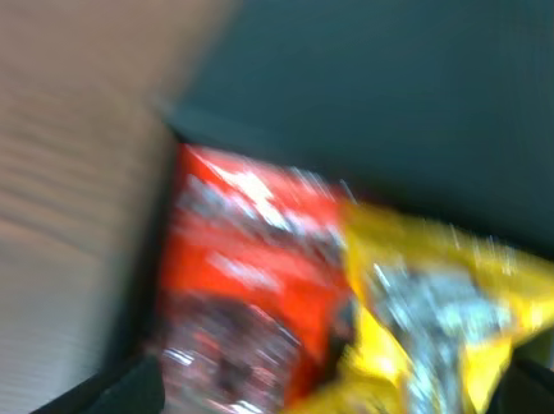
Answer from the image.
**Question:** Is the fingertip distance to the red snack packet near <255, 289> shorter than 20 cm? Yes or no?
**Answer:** Yes.

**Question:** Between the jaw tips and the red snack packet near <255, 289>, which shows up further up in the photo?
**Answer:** The red snack packet near <255, 289>.

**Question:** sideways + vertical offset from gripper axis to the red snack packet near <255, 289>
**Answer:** Left: 3.5 cm, down: 4.3 cm.

